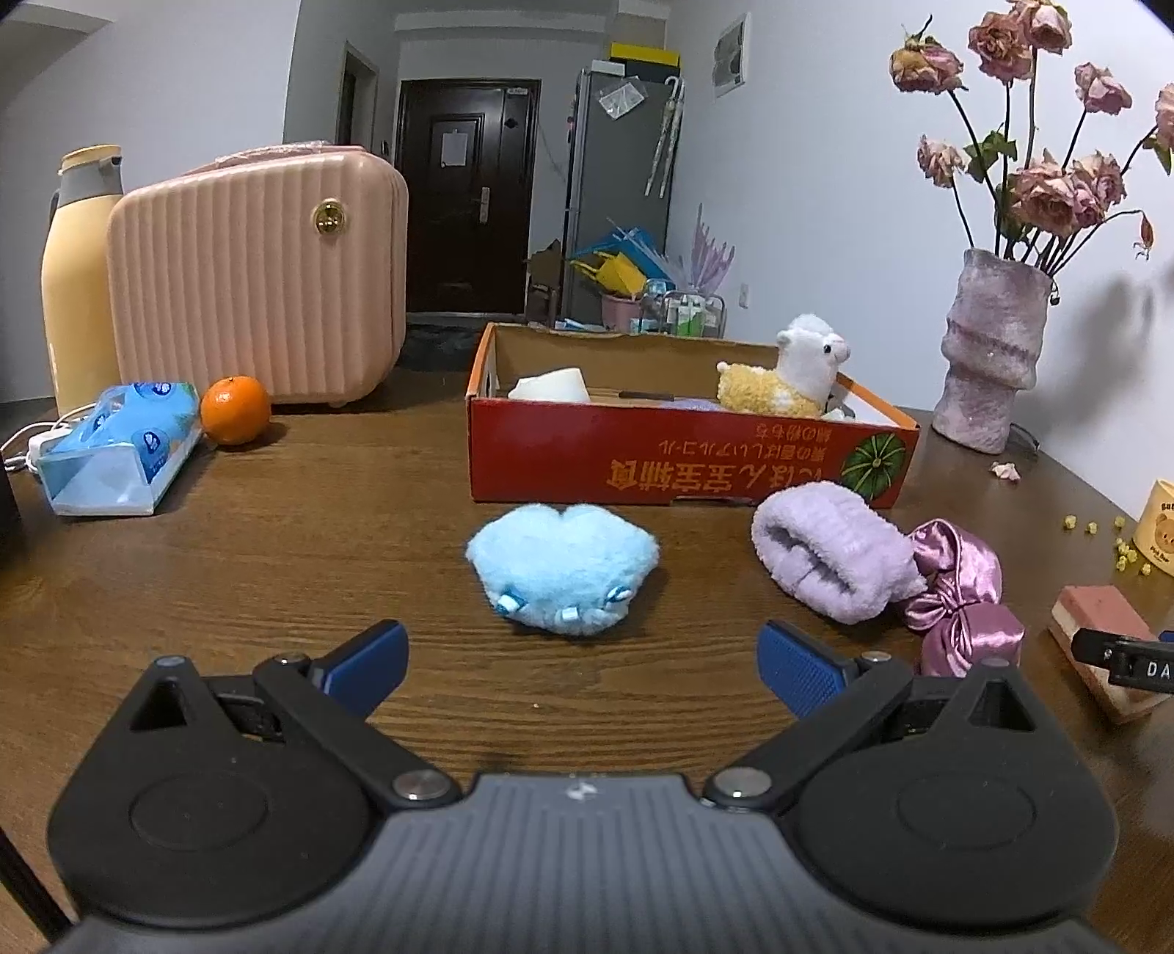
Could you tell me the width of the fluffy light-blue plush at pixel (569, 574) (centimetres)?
8.4 cm
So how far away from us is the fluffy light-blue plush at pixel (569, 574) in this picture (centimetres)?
23.5 cm
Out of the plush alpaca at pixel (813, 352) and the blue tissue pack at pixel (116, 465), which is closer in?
the blue tissue pack
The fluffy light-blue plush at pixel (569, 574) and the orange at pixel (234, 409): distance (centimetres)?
31.8 cm
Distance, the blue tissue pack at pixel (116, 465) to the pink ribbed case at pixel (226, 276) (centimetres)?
20.5 cm
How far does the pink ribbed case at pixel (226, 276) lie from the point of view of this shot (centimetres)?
37.8 cm
